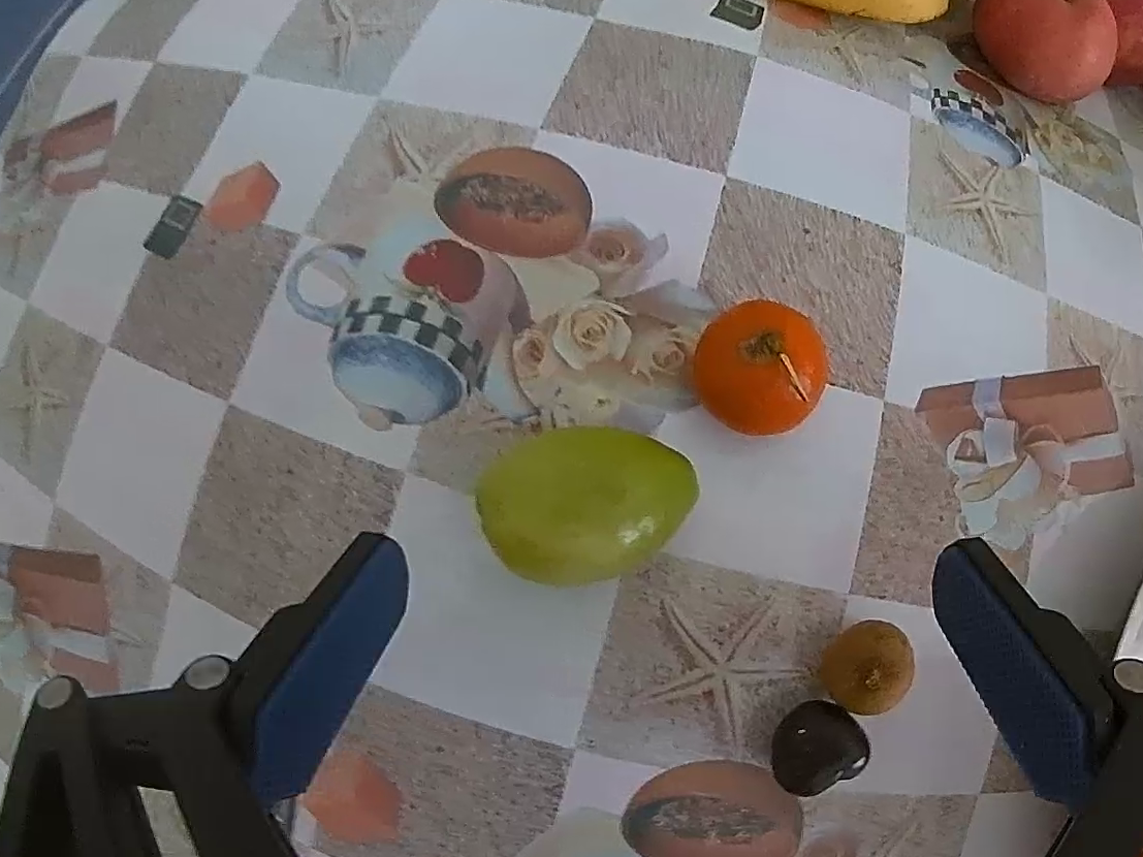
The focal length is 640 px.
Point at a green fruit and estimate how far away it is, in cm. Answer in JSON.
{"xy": [576, 503], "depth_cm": 14.0}
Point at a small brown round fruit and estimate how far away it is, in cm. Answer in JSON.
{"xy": [868, 666], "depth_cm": 14.6}
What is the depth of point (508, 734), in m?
0.148
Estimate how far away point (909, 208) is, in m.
0.218
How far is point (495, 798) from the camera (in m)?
0.140
